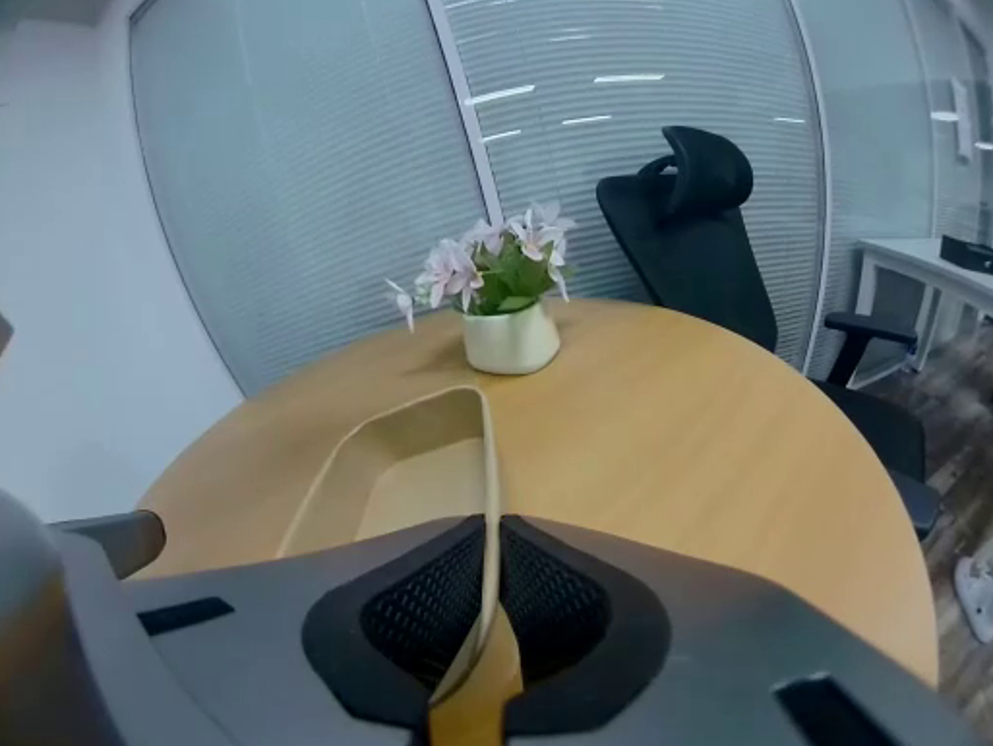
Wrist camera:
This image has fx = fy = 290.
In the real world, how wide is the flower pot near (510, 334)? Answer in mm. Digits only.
71
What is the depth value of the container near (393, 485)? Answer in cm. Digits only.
17.3
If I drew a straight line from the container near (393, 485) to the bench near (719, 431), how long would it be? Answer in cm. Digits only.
24.2
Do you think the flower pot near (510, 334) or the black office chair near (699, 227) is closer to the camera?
flower pot
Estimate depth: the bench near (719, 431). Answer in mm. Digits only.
198
